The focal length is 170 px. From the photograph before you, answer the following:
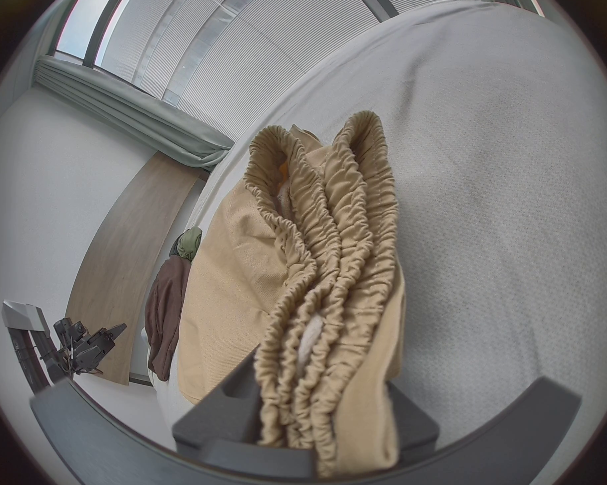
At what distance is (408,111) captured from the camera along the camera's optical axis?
0.097 metres

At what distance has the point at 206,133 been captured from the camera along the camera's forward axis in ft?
3.238

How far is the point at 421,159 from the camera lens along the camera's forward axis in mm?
79

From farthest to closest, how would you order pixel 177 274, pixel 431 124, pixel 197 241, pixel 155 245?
pixel 155 245, pixel 197 241, pixel 177 274, pixel 431 124

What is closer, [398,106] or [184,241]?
[398,106]

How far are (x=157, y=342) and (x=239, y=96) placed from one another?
135.6 cm

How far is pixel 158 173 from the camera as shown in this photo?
92.3 cm

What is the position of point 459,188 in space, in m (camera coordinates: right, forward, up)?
(0.072, 0.060, 0.025)

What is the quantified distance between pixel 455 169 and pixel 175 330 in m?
0.504

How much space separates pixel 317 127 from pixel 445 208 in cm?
18.8

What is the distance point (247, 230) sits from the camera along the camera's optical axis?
0.122 meters

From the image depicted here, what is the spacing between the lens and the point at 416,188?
0.252ft

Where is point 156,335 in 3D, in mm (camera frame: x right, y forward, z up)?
(-382, 324, -240)

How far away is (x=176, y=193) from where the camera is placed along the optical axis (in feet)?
3.225

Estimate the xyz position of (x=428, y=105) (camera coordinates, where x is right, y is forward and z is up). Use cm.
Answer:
(8.9, 8.5, 9.8)

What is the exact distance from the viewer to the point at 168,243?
866mm

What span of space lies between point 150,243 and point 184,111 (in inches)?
35.44

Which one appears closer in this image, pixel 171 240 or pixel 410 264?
pixel 410 264

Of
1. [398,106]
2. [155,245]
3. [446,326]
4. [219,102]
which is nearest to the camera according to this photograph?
[446,326]

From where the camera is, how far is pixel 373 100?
0.437ft

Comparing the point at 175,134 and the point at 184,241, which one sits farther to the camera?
the point at 175,134

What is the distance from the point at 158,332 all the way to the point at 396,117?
0.597m

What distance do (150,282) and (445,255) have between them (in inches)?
43.53
